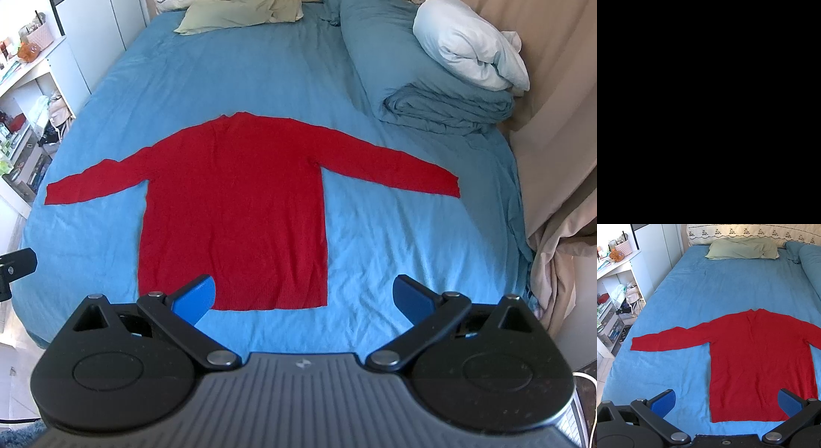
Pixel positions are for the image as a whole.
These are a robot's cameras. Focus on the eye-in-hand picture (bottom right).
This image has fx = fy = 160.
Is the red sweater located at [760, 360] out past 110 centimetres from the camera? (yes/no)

no

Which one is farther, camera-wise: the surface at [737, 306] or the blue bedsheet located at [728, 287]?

blue bedsheet located at [728, 287]

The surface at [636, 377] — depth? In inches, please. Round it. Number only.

25

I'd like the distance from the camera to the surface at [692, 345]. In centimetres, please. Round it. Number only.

72

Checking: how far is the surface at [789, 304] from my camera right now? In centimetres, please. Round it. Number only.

84

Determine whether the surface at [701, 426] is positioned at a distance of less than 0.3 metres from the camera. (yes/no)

no

